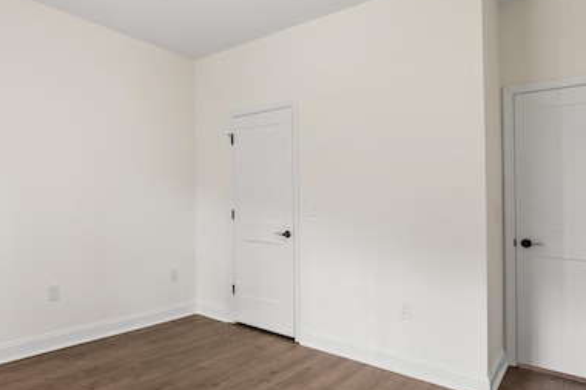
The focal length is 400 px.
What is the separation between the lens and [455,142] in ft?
9.48

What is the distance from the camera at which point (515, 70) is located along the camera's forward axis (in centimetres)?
330

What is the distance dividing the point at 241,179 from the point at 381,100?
5.26ft

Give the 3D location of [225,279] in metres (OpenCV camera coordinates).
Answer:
(-0.73, 0.89, 4.21)

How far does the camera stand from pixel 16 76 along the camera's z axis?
2.90 metres

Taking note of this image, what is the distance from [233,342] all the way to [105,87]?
260 cm

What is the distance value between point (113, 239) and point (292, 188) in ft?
5.68

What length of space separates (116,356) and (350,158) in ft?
8.09

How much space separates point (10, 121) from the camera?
286 centimetres

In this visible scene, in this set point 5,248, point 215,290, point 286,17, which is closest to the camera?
point 5,248

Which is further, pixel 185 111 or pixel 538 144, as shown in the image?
pixel 185 111

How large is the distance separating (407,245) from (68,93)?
9.94 ft

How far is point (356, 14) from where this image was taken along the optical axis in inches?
130

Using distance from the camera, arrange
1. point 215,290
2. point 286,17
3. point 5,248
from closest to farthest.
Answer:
point 5,248 → point 286,17 → point 215,290

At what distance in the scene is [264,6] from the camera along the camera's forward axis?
322 cm

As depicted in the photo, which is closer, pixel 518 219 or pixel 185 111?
pixel 518 219

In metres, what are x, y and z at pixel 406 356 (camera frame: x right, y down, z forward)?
(0.79, 1.16, 3.08)

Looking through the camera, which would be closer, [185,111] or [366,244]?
[366,244]

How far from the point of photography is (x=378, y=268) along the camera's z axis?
3216mm

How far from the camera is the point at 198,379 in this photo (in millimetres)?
2805

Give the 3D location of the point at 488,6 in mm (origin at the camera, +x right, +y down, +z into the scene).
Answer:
(1322, -1310, 2954)

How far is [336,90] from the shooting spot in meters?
3.41

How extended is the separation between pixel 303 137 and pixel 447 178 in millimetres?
1246
